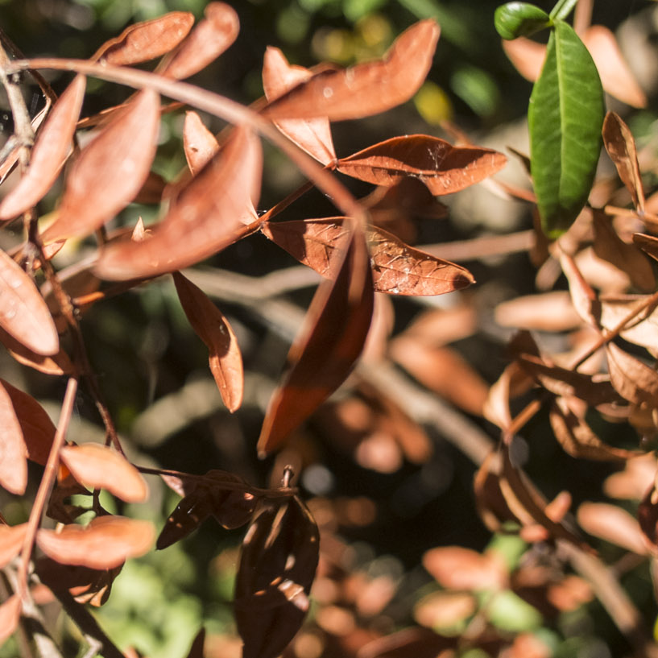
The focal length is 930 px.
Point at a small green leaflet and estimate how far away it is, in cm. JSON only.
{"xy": [564, 129], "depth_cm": 17.1}
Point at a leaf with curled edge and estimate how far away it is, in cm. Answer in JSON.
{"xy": [324, 343], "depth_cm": 11.6}
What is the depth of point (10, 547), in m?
0.142
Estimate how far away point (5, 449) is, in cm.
13.3
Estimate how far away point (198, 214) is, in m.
0.112
